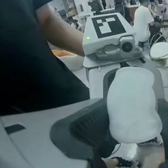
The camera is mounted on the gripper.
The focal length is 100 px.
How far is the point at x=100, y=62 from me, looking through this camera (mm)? 169 mm
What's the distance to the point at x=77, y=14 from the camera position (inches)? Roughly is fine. 189 in
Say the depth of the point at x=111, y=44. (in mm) 156 mm
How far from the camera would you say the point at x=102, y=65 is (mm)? 165 mm
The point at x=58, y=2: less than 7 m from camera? yep
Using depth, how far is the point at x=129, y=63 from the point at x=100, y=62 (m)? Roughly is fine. 0.05 m
